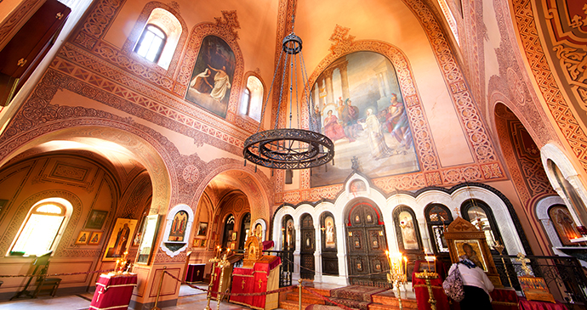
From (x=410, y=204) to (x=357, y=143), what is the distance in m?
3.03

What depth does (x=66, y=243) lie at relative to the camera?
857 cm

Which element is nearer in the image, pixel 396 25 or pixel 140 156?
pixel 140 156

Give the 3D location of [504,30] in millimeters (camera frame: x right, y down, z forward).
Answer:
(2700, -1597, 2826)

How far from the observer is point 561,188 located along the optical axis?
2904 mm

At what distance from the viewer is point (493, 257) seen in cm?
541

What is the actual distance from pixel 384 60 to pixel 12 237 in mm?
15269

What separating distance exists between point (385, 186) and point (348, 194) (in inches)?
53.9

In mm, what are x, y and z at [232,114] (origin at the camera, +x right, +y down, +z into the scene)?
(-2541, -1706, 9242)

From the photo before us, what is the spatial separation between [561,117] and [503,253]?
489cm

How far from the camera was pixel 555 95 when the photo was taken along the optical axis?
2.35 metres

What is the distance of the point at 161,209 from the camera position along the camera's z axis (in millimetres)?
6578

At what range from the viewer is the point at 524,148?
5492 millimetres

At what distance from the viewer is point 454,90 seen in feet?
24.2

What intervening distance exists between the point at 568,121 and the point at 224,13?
1092cm

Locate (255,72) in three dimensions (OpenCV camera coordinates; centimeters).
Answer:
(-184, -402, 1077)

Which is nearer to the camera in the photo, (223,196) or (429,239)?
(429,239)

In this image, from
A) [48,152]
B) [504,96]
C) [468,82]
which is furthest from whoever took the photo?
[48,152]

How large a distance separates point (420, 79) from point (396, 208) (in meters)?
4.85

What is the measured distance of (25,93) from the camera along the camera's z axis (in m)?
3.97

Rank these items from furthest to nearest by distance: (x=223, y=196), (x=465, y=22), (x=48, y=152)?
1. (x=223, y=196)
2. (x=48, y=152)
3. (x=465, y=22)

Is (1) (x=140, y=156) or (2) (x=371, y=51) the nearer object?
(1) (x=140, y=156)

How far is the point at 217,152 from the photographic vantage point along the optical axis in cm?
825
